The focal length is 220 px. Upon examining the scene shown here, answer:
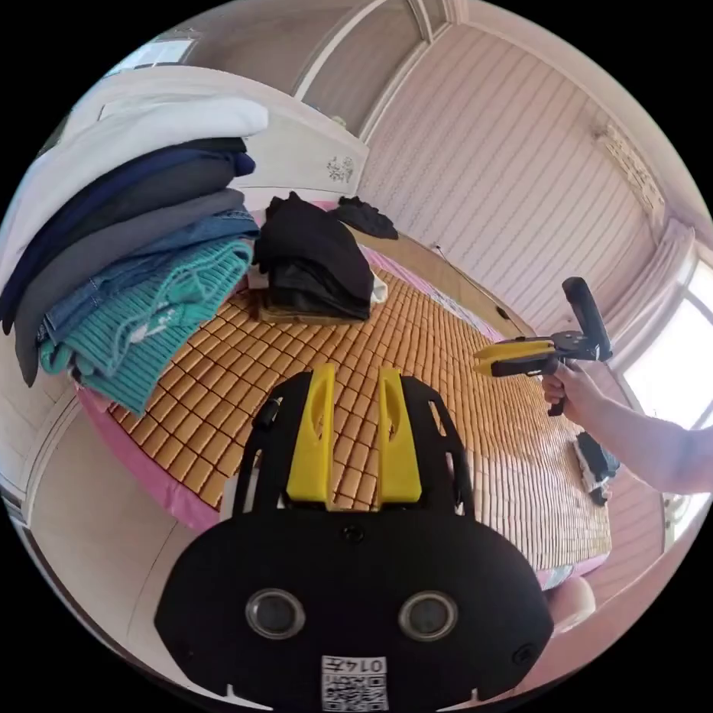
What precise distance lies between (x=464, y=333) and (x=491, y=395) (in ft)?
0.893

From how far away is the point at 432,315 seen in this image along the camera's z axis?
69.8 centimetres

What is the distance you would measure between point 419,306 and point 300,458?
687 mm

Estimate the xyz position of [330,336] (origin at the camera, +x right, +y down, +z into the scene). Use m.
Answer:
(-0.050, -0.039, 0.414)

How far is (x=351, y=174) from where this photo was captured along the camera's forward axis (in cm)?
125.3

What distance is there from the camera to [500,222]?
1268 millimetres

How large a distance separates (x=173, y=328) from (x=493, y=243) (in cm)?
198.1

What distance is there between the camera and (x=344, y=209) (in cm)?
110.5

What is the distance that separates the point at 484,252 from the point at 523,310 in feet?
2.126

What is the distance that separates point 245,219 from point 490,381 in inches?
27.54

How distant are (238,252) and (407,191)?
1747mm

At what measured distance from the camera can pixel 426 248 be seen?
151.2 centimetres

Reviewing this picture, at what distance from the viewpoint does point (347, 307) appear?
405 mm

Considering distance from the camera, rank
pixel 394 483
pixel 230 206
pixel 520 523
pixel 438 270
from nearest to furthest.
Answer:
1. pixel 394 483
2. pixel 230 206
3. pixel 520 523
4. pixel 438 270

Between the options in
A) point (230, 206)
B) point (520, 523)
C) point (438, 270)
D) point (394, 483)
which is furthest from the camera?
point (438, 270)

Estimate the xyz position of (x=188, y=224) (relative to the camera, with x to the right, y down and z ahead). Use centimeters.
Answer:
(-16.5, -13.1, 14.9)

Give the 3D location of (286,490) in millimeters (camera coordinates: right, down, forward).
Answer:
(-23, 44, 60)

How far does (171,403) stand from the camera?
0.213 m

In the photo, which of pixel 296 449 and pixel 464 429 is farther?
pixel 464 429

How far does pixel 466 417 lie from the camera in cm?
42.3

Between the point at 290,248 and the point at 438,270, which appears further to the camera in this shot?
the point at 438,270

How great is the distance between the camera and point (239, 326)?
33.8 centimetres

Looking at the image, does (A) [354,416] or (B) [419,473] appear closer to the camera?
(B) [419,473]
